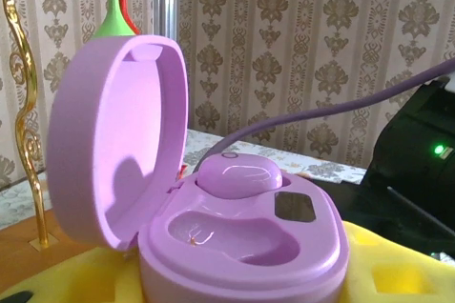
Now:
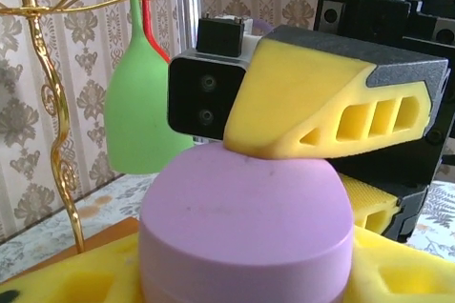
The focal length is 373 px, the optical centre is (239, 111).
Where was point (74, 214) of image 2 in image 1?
[37, 186]
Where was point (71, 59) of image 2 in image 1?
[39, 29]
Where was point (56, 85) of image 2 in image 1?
[26, 54]
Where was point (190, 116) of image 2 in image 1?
moved
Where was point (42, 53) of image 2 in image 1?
[13, 21]
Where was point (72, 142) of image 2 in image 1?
[35, 114]
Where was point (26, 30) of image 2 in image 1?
out of view
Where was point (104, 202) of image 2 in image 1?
hidden
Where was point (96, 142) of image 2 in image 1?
hidden
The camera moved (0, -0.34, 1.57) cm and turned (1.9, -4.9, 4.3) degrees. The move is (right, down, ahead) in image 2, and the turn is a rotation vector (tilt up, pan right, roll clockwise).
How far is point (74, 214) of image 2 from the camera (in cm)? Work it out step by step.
Same point in image 1: (37, 186)
Lens distortion: small
Corrected for the turn = (37, 186) rotated by (-1.9, 4.9, -4.3) degrees = (81, 209)
Parallax in x = 81 − 74 = 7 px, too small to triangulate
Depth by eye ≈ 41.8 cm
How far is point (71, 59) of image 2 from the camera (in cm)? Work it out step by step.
Same point in image 1: (39, 29)
Lens distortion: small
Corrected for the turn = (39, 29) rotated by (-1.9, 4.9, -4.3) degrees = (75, 58)
Parallax in x = 75 − 71 = 4 px, too small to triangulate
Depth by eye ≈ 61.6 cm
